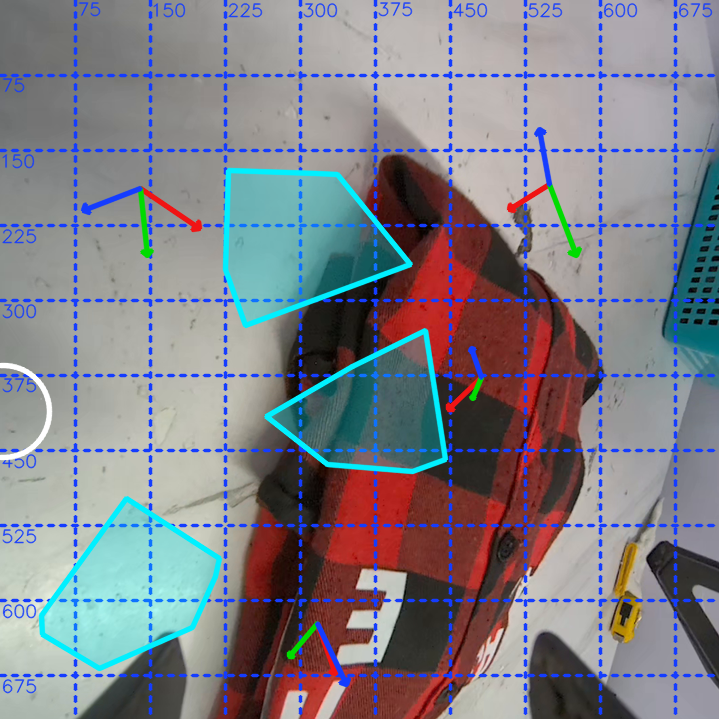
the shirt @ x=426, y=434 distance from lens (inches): 7.1
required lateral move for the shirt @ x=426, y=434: right
